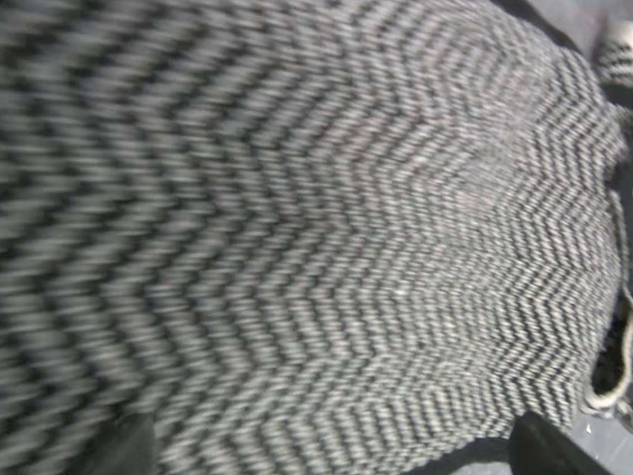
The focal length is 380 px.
- Estimate how far the spot at pixel (495, 331) lies from the spot at pixel (109, 387) in the physical scene.
A) 22.5 cm
B) 15.4 cm
- B
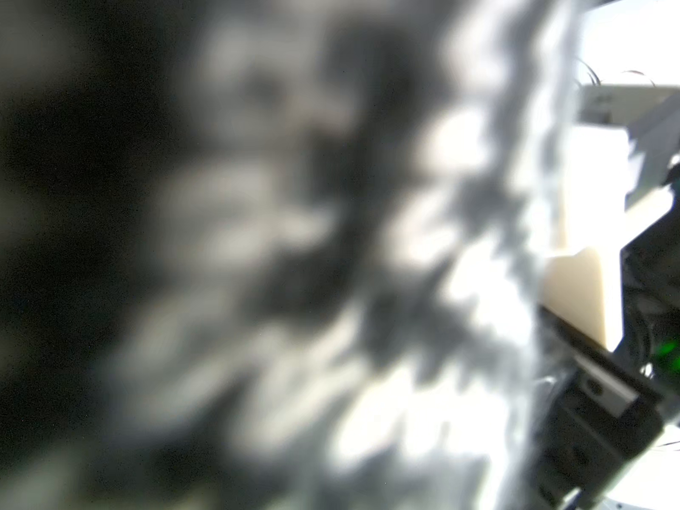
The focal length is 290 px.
- Estimate how far the spot at pixel (615, 476) lies from the spot at pixel (608, 34) in the physical scene.
A) 36.6 cm
B) 74.8 cm
C) 152.8 cm
D) 17.9 cm
- B
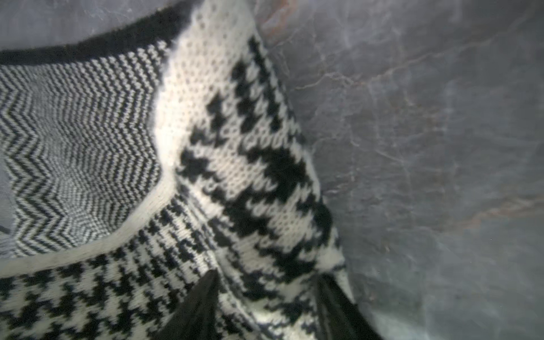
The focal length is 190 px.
- Estimate how far the spot at pixel (149, 276) lies from the spot at pixel (340, 116) in the physical scene.
A) 78.1 cm
B) 16.9 cm
C) 7.8 cm
D) 36.3 cm
- B
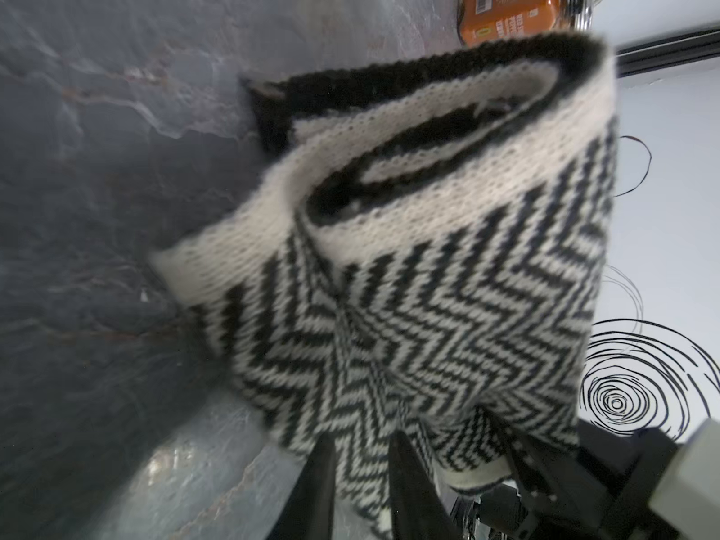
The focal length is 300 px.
- Estimate how far the spot at pixel (501, 341) lies from the spot at pixel (468, 334) in the physical scene. Give it in cm.
- 1.3 cm
